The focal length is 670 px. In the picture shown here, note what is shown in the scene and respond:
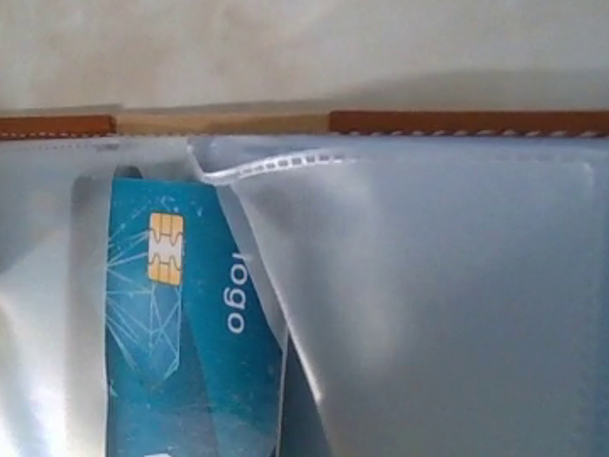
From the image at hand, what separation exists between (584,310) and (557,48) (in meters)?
0.03

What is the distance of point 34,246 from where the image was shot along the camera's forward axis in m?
0.13

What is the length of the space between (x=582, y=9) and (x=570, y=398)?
0.157 ft

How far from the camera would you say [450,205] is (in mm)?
85

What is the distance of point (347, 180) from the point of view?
0.09 m

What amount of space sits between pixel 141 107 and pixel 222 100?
0.02 m

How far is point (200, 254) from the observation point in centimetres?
9.9

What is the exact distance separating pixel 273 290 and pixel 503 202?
0.03 meters

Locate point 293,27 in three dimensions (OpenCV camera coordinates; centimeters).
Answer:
(-0.2, -3.1, 10.4)

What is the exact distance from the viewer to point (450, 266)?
0.09 m

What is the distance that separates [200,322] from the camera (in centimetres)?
10.0

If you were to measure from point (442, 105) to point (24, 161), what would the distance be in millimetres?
85

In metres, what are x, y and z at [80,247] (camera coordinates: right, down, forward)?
(-0.042, 0.004, 0.122)

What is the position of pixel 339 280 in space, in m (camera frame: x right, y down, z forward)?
(0.005, 0.007, 0.093)

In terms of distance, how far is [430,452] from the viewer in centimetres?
9.0

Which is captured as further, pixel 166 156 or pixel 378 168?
pixel 166 156

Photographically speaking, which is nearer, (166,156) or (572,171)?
(572,171)

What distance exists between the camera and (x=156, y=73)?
4.64 inches

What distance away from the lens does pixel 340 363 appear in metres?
0.09
